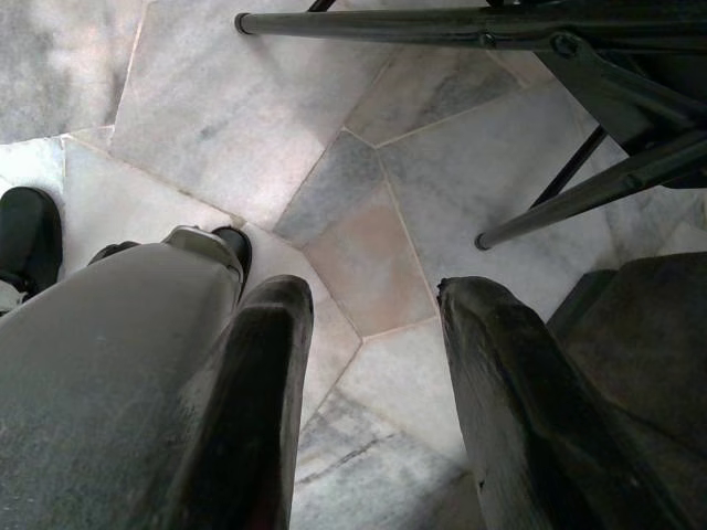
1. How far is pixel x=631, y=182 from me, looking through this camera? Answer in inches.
11.3 in
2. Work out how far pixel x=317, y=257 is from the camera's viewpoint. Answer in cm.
63.9 cm
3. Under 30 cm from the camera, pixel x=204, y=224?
no
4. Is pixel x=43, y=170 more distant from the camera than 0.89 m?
no
